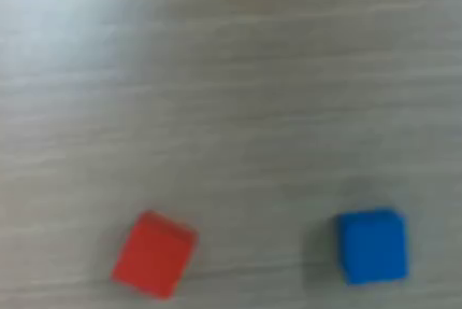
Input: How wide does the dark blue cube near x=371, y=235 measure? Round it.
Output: roughly 3 cm
